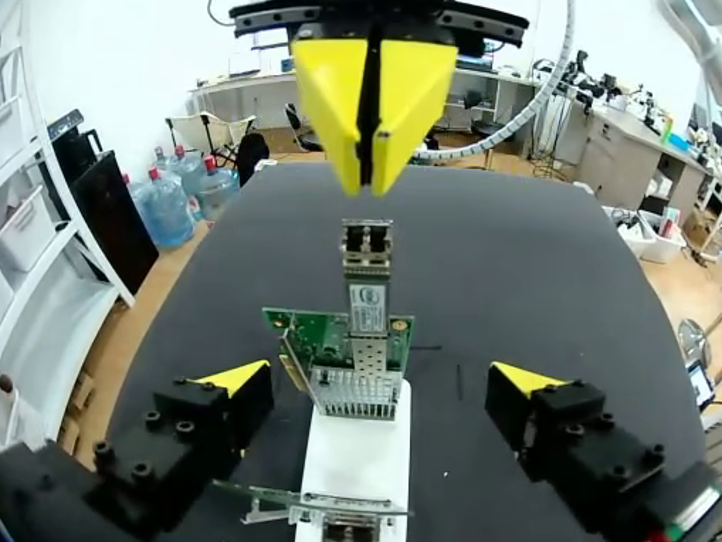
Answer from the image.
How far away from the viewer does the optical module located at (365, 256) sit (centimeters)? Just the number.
10.6

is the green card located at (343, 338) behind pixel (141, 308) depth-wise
nope

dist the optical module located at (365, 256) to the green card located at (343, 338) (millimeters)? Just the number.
43

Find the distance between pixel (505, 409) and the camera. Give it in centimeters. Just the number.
8.3

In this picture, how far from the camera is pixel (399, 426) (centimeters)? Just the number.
21.6

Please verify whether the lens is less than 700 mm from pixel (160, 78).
nope

